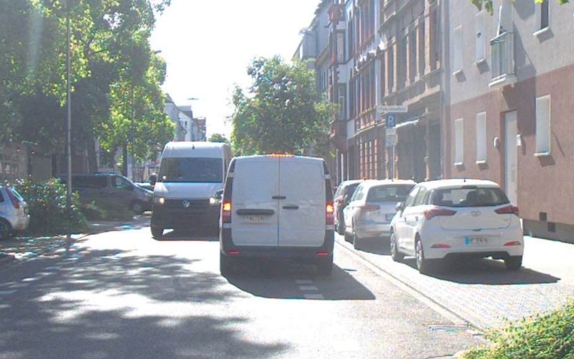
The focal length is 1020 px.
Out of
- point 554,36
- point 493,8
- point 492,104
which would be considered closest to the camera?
point 493,8

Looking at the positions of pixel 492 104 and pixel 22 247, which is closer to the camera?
pixel 22 247

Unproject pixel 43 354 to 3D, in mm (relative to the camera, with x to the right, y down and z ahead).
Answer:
(-2209, 1508, 9164)

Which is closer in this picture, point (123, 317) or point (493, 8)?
point (493, 8)

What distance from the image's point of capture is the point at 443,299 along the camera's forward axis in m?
13.4

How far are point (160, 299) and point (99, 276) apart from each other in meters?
3.64

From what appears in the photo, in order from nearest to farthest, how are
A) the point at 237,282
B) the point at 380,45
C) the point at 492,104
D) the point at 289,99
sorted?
the point at 237,282
the point at 492,104
the point at 380,45
the point at 289,99

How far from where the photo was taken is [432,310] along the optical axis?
12500mm

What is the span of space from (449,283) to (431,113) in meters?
22.8

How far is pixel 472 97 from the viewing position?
102 ft

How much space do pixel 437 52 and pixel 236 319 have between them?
2704 centimetres

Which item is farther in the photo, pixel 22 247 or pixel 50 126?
pixel 50 126

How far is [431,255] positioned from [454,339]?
6.39 meters

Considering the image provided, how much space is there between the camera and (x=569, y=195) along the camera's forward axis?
2233 centimetres

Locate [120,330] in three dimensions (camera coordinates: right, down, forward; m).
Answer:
(-1.73, 1.50, 10.49)

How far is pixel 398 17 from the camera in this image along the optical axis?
4470cm

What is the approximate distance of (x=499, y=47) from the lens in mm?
27815

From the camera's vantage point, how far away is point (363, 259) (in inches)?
809

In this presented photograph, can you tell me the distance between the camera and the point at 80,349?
9378mm

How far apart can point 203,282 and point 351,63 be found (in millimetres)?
48937

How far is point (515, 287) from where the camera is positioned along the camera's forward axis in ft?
47.4

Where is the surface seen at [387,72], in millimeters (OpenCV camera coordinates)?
(4702, -4798, 47836)

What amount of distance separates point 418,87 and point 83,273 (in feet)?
84.4
